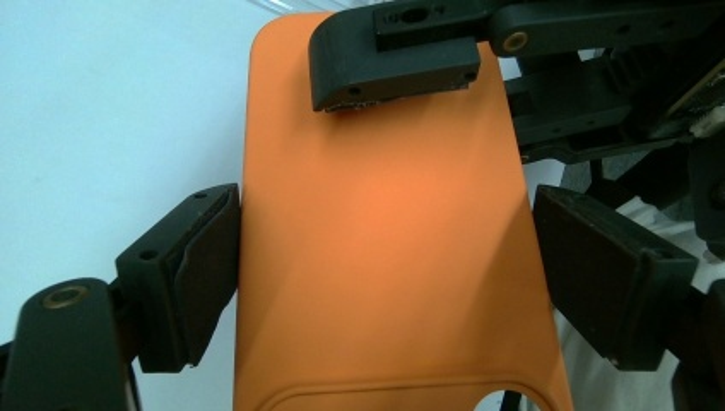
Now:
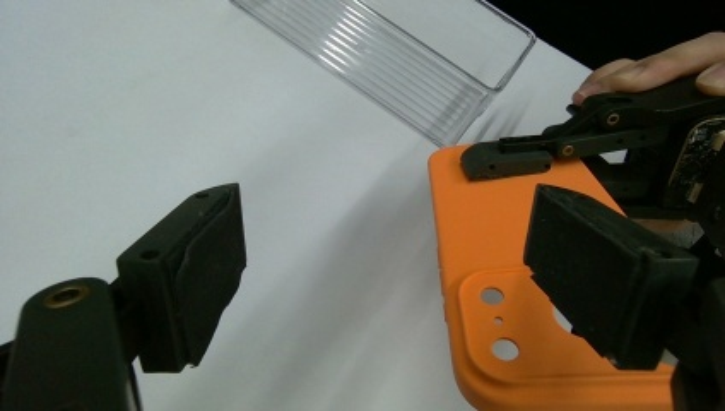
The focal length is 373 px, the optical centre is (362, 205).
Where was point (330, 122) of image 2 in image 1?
[200, 46]
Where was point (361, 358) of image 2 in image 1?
hidden
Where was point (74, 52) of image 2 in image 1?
out of view
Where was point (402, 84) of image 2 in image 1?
out of view
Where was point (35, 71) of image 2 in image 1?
out of view
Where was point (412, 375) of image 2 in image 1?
hidden
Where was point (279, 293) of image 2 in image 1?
hidden
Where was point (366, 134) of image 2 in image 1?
hidden
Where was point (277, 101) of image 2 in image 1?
[120, 31]
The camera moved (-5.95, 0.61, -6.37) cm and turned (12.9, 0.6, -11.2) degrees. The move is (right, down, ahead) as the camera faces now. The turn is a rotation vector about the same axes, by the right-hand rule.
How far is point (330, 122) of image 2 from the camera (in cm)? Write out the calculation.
Match in image 1: (200, 46)
Lens distortion: small
Corrected for the turn = (200, 46) rotated by (-12.9, -0.6, 11.2) degrees = (231, 111)
Disparity in x = 231 − 330 = -99 px
Pixels from centre = 231 − 362 = -131 px
Depth = (focal length × move right − pixels from centre × move ahead) / disparity = (373 × (-5.95) − (-131) × (-6.37)) / (-99) = (-2219.35 − 834.47) / (-99) = -3053.82 / (-99) = 30.8 cm
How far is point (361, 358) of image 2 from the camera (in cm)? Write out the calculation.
Match in image 1: hidden, so can't triangulate
Depth by eye ≈ 22.5 cm
